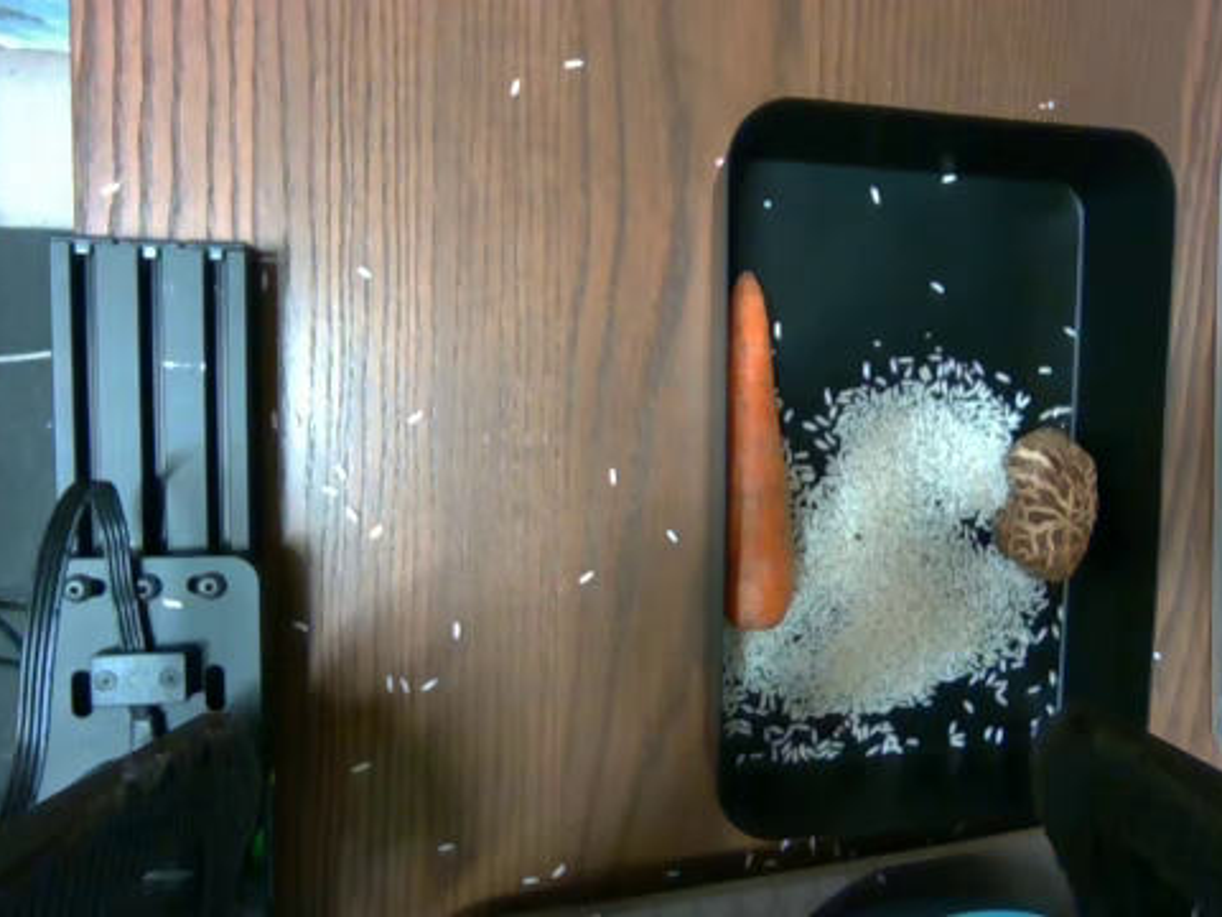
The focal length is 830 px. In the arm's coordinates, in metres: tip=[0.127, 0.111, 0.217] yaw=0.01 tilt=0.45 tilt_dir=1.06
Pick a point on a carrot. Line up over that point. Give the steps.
Carrot: at (757, 513)
Spot straight below the gripper: (507, 507)
Offset right in the image: about 0.090 m
Offset up in the image: about 0.000 m
Image right, in the arm's axes = (cos(yaw), sin(yaw)) = (cos(0.01), sin(0.01)) = (1.000, 0.010)
Image up, in the arm's axes = (-sin(yaw), cos(yaw)) = (-0.010, 1.000)
Move = offset right * image right + offset up * image up = 0.090 * (1.000, 0.010) + 0.000 * (-0.010, 1.000) = (0.090, 0.001) m
New position = tip + move = (0.127, 0.111) + (0.090, 0.001) = (0.217, 0.112) m
Length of the move = sqrt(0.090^2 + 0.001^2) = 0.090 m
Already lined up (within 0.02 m)? 0.090 >= 0.02, so no
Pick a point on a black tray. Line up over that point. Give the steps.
Black tray: at (1039, 233)
Spot straight below the gripper: (507, 507)
Offset right in the image: about 0.225 m
Offset up in the image: about 0.115 m
Image right, in the arm's axes = (cos(yaw), sin(yaw)) = (cos(0.01), sin(0.01)) = (1.000, 0.010)
Image up, in the arm's axes = (-sin(yaw), cos(yaw)) = (-0.010, 1.000)
Move = offset right * image right + offset up * image up = 0.225 * (1.000, 0.010) + 0.115 * (-0.010, 1.000) = (0.224, 0.117) m
New position = tip + move = (0.127, 0.111) + (0.224, 0.117) = (0.351, 0.228) m
Length of the move = sqrt(0.224^2 + 0.117^2) = 0.253 m
Already lined up (within 0.02 m)? 0.253 >= 0.02, so no
